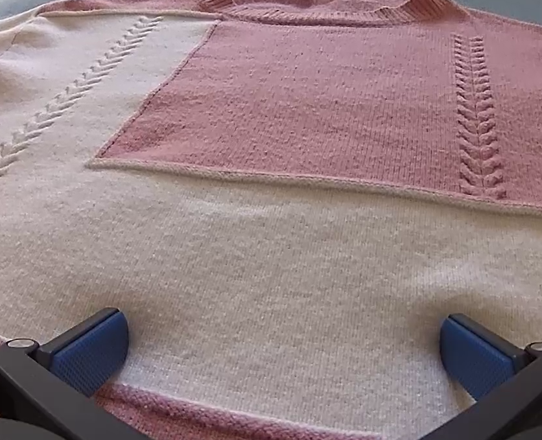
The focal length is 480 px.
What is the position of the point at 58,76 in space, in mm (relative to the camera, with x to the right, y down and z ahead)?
(-143, -95, 291)

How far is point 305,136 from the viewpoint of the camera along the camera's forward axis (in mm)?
219

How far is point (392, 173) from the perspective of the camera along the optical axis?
197mm

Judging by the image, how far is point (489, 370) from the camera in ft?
0.327

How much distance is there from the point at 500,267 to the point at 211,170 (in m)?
0.121

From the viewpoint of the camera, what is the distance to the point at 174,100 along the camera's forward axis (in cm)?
25.5

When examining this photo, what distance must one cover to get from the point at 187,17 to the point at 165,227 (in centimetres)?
24.3

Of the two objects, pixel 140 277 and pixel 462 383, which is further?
pixel 140 277

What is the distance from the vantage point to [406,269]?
0.530 feet

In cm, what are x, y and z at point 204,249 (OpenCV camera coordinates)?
(-2.4, 1.0, 17.1)

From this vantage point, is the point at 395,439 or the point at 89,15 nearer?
the point at 395,439

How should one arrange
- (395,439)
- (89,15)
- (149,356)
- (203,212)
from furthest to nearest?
(89,15)
(203,212)
(149,356)
(395,439)

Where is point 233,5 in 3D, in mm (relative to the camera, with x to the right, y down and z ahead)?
(-32, -178, 374)

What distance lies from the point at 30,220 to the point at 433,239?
16.0 centimetres

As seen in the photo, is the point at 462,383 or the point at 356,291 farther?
the point at 356,291

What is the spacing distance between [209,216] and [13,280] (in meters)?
0.079

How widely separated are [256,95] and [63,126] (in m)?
0.105

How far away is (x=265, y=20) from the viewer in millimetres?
342

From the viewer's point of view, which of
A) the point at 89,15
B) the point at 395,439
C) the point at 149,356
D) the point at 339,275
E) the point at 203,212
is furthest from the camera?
the point at 89,15

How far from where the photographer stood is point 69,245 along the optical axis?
17.2 centimetres

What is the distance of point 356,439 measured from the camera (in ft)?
0.388

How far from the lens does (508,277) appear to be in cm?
15.7

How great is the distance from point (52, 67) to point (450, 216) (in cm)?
27.8
